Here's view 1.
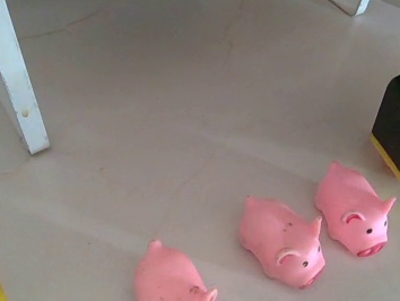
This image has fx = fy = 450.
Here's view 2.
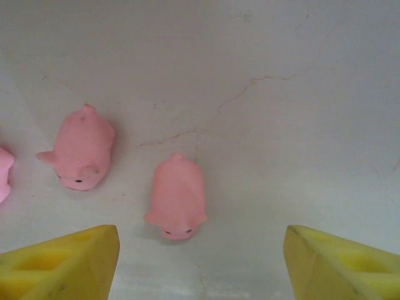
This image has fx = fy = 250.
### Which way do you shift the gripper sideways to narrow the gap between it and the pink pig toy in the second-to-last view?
right

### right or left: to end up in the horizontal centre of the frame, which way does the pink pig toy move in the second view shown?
right

